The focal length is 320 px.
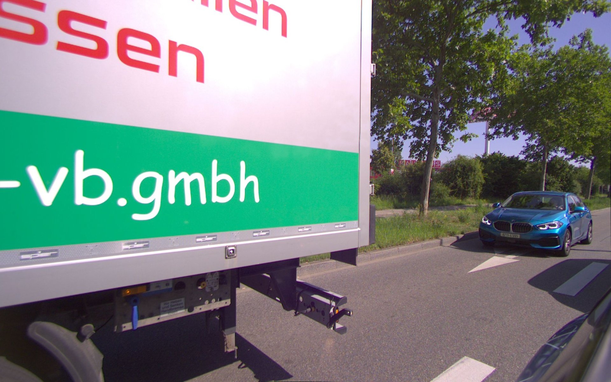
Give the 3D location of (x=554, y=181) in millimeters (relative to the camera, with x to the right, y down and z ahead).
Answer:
(38626, -901, 48132)

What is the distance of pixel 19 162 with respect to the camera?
3.79ft

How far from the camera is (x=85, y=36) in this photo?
1273 millimetres

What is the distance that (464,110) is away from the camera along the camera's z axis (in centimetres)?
1331

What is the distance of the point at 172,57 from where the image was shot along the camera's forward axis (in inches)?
53.4

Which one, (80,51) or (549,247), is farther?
(549,247)

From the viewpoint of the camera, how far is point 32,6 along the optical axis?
1166 millimetres

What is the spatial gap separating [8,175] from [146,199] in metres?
0.44

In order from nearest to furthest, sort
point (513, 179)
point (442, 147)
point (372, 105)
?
point (372, 105) → point (442, 147) → point (513, 179)

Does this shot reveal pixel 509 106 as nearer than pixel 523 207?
No

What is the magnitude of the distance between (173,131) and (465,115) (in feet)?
43.2

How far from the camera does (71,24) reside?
1.24m

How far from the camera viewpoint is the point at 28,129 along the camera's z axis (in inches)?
44.7

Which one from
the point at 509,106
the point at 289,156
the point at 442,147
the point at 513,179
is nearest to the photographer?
the point at 289,156

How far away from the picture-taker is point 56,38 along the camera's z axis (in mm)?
1201

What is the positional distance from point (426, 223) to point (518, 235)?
8.64ft

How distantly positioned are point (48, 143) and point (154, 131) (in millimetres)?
372

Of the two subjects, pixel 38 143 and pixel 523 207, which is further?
pixel 523 207

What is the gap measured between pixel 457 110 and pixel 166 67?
12632 millimetres

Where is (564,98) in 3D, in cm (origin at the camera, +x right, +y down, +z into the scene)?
(1489, -486, 1789)

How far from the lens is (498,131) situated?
21693 mm

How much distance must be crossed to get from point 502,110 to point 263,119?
928 inches

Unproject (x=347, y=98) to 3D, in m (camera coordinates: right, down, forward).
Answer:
(0.31, -0.57, 2.11)
